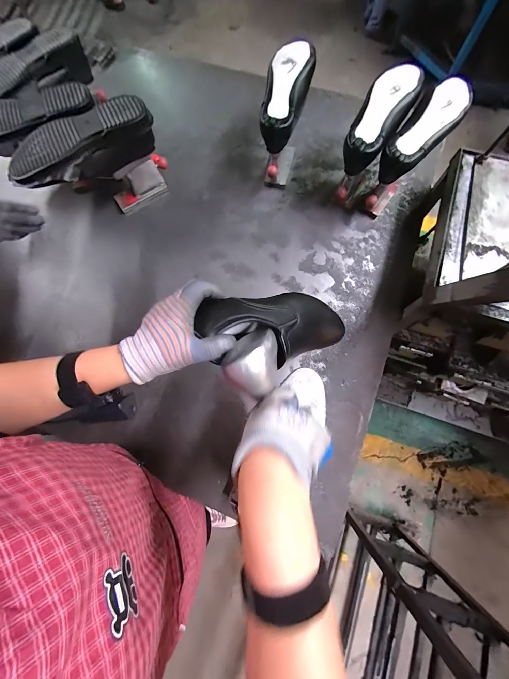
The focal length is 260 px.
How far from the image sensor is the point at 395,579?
0.640m

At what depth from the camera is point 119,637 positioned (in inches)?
7.28

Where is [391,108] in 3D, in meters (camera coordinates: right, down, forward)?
(0.295, -0.498, 0.565)

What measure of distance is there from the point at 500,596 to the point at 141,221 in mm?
1910

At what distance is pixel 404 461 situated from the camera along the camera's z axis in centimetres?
119.4

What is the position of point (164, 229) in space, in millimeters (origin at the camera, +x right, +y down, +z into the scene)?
(-240, -293, 700)

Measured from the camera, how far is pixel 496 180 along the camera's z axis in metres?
0.592

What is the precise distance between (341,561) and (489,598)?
592 millimetres

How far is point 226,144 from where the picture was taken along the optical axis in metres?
0.796

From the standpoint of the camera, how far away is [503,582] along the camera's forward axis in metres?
1.082

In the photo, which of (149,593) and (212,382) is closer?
(149,593)

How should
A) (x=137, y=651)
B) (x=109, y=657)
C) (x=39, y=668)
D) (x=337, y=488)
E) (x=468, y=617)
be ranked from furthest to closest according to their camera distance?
(x=468, y=617)
(x=337, y=488)
(x=137, y=651)
(x=109, y=657)
(x=39, y=668)

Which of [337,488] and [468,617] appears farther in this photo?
[468,617]

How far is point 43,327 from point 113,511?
59.4cm

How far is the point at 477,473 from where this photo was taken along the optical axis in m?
1.176

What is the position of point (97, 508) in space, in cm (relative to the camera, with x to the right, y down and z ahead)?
(-14.5, 15.6, 24.3)

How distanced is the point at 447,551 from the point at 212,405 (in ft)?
4.121

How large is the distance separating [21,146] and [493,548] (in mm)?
2095

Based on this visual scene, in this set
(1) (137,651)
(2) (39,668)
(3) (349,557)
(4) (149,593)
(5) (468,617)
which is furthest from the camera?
(3) (349,557)

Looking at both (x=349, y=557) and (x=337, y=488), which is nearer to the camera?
(x=337, y=488)

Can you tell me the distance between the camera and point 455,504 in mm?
1142

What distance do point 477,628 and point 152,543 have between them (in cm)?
77.8

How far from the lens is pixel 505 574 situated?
43.14 inches
